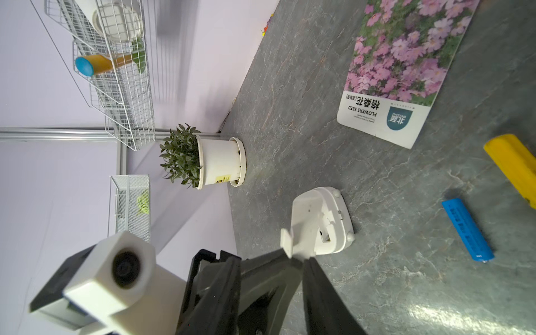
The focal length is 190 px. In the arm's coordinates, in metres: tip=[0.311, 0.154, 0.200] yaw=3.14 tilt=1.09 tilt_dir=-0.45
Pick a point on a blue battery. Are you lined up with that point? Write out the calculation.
Blue battery: at (466, 229)
Going straight down, the gripper lands at: (435, 210)
Offset right in the image: about 0.027 m
Offset up in the image: about -0.006 m
Image right, in the arm's axes = (cos(yaw), sin(yaw)) = (cos(3.14), sin(3.14)) = (-1.000, 0.002)
Image up, in the arm's axes = (-sin(yaw), cos(yaw)) = (-0.002, -1.000)
Move = offset right * image right + offset up * image up = 0.027 * (-1.000, 0.002) + (-0.006) * (-0.002, -1.000) = (-0.027, 0.006) m
New position = tip + move = (0.311, 0.154) + (-0.027, 0.006) = (0.284, 0.160) m
Distance to move = sqrt((-0.027)^2 + 0.006^2) = 0.028 m
Lined up (within 0.02 m)? 0.028 >= 0.02, so no
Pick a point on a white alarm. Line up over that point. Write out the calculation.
White alarm: at (334, 220)
Going straight down, the gripper lands at: (435, 210)
Offset right in the image: about -0.097 m
Offset up in the image: about -0.034 m
Image right, in the arm's axes = (cos(yaw), sin(yaw)) = (cos(3.14), sin(3.14)) = (-1.000, 0.002)
Image up, in the arm's axes = (-sin(yaw), cos(yaw)) = (-0.002, -1.000)
Move = offset right * image right + offset up * image up = -0.097 * (-1.000, 0.002) + (-0.034) * (-0.002, -1.000) = (0.097, 0.034) m
New position = tip + move = (0.311, 0.154) + (0.097, 0.034) = (0.408, 0.188) m
Distance to move = sqrt(0.097^2 + 0.034^2) = 0.103 m
Lined up already (within 0.02 m)? 0.103 >= 0.02, so no
